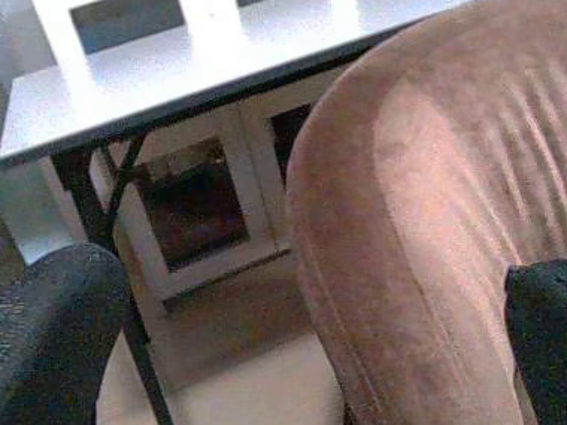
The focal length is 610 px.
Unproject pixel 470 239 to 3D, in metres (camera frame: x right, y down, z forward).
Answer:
(0.165, 0.024, 0.542)

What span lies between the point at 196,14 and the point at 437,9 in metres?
0.647

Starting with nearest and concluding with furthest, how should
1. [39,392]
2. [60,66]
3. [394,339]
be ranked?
[39,392] → [394,339] → [60,66]

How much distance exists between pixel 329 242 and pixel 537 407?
0.399 metres

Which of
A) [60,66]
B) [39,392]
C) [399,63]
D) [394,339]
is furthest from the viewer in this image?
[60,66]

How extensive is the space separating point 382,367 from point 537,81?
1.332ft

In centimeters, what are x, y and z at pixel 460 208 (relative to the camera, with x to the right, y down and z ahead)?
(16.0, -0.4, 55.4)

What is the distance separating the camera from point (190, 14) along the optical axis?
1.301 metres

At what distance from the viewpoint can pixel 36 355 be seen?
6.7cm

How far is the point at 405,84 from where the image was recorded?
2.055 feet

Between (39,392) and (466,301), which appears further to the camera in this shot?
(466,301)

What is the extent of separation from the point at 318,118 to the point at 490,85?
0.640 feet

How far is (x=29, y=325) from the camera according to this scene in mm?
70

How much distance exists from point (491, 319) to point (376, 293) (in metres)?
0.102

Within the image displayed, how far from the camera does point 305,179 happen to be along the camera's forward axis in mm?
545

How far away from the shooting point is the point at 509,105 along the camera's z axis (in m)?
0.656

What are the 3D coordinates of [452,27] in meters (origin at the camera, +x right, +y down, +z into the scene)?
(0.190, -0.206, 0.694)

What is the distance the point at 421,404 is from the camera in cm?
42.2

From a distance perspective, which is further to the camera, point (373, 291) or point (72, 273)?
point (373, 291)

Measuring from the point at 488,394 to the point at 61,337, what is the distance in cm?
41.9

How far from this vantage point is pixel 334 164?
539mm

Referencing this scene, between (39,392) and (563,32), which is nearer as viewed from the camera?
(39,392)

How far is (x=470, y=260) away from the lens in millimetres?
519
